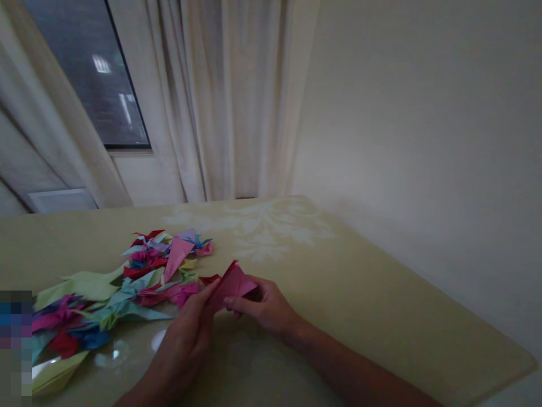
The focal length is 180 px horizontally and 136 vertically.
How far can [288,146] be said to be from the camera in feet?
4.75

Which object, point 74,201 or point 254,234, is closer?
point 254,234

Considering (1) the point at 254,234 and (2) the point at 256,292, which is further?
(1) the point at 254,234

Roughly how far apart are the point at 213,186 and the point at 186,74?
86.1 centimetres

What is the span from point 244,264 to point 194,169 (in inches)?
38.68

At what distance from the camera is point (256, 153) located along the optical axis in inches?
51.82

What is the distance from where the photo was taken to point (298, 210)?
760 mm

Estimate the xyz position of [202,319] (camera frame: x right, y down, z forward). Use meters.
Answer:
(-0.105, 0.231, 0.267)

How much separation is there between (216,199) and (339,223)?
39.84 inches

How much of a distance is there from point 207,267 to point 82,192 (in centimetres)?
120.7

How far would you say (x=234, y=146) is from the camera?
1.22 m

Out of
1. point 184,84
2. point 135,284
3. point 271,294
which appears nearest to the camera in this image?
point 271,294

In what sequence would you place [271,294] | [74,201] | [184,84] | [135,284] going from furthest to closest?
[74,201] > [184,84] > [135,284] > [271,294]

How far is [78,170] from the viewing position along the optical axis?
0.91 metres

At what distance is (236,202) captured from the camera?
77.1 cm

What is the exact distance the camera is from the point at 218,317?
0.28 meters

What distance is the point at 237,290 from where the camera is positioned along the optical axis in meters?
0.30

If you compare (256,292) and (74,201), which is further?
(74,201)

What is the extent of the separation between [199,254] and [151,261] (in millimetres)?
114

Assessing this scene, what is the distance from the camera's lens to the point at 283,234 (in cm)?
59.5

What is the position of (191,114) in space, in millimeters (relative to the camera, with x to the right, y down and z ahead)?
(-463, -680, 954)

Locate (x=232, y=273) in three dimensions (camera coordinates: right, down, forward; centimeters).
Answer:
(-6.7, 15.7, 30.3)

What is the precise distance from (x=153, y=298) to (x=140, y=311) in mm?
30
